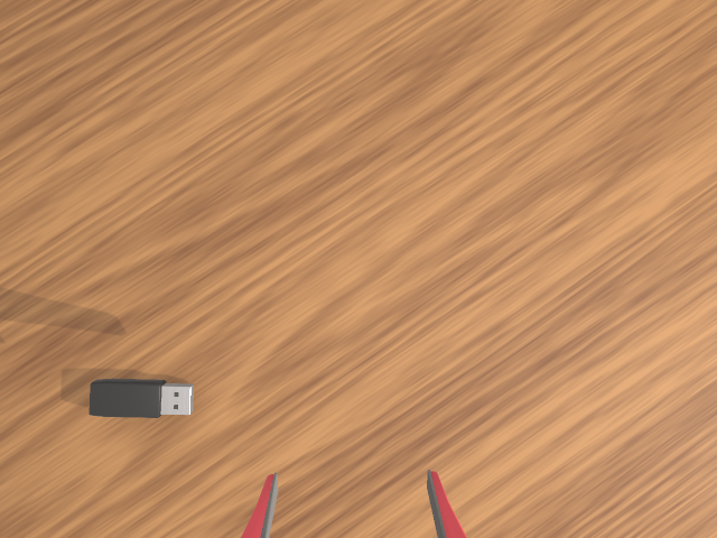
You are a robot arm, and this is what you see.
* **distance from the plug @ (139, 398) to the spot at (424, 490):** 130 millimeters.
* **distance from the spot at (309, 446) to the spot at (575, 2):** 233 millimeters.
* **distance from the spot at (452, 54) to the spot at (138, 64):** 136 millimeters.
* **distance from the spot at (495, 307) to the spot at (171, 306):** 143 millimeters.
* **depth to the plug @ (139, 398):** 175 millimeters.
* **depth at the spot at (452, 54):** 189 millimeters.
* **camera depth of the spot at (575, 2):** 192 millimeters.
